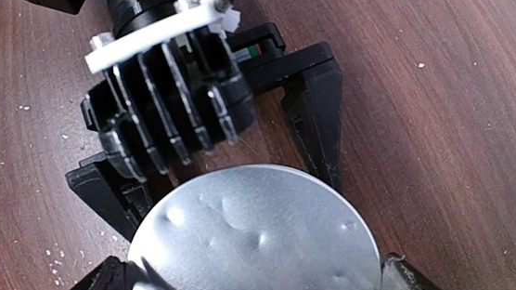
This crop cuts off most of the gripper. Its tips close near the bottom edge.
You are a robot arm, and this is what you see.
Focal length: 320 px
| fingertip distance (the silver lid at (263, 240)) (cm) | 1.5 |
